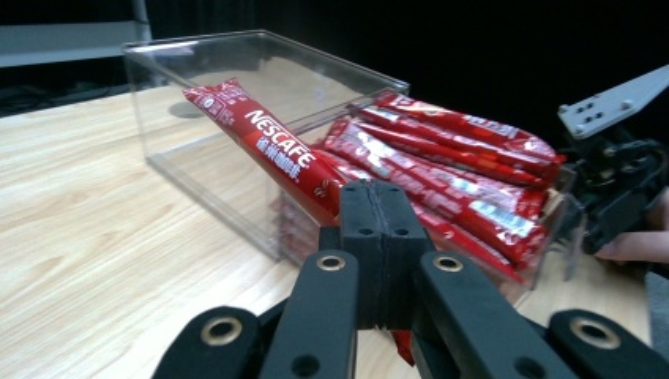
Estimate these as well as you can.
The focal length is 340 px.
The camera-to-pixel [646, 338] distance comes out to two hundred fifty-nine millimetres.
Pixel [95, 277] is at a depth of two hundred twenty-nine millimetres.
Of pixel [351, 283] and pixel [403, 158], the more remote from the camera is pixel [403, 158].
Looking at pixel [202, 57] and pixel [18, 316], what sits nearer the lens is pixel [18, 316].
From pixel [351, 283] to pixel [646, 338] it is three hundred nineteen millimetres.
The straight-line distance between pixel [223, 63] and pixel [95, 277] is two hundred five millimetres.
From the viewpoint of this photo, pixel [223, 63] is three hundred seventeen millimetres away.
